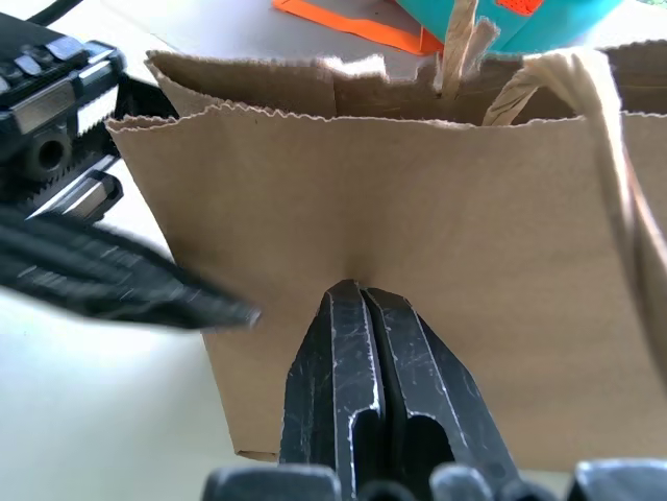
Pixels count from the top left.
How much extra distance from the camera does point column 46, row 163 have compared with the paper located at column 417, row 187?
about 3.3 cm

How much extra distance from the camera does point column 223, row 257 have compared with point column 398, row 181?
about 2.1 cm

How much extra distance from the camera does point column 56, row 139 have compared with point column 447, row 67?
about 3.2 cm

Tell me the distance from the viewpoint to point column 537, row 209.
about 8.0 cm

